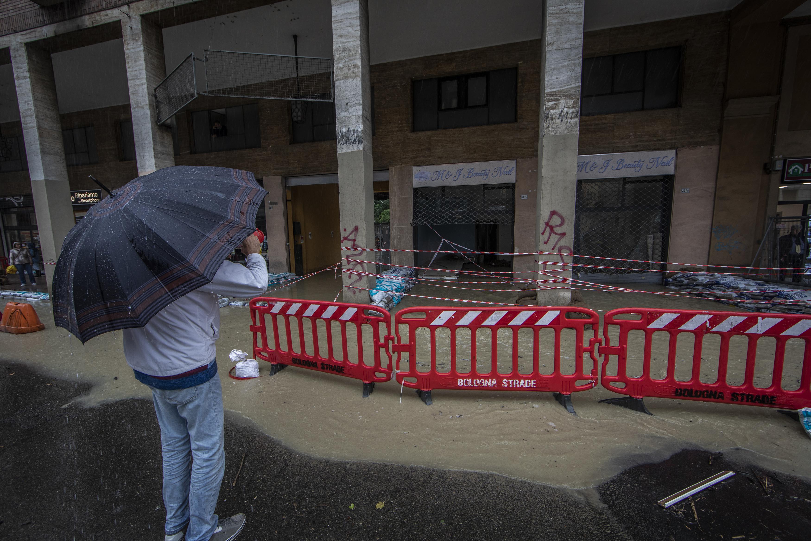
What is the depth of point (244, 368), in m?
4.359
